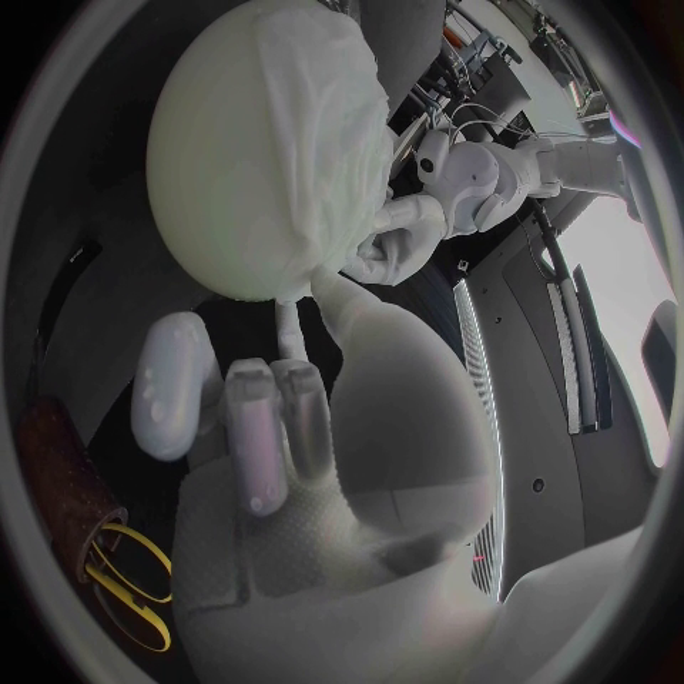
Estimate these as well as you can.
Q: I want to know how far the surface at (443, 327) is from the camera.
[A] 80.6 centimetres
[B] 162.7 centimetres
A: B
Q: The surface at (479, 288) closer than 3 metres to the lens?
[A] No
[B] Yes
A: B
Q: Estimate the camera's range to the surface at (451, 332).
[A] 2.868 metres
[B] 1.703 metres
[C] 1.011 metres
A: B
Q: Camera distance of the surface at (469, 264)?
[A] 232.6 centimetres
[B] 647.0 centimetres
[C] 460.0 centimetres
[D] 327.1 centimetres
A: A
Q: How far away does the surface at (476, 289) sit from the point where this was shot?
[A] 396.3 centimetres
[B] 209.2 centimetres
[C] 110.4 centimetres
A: B
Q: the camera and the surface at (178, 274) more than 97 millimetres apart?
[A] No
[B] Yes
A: B
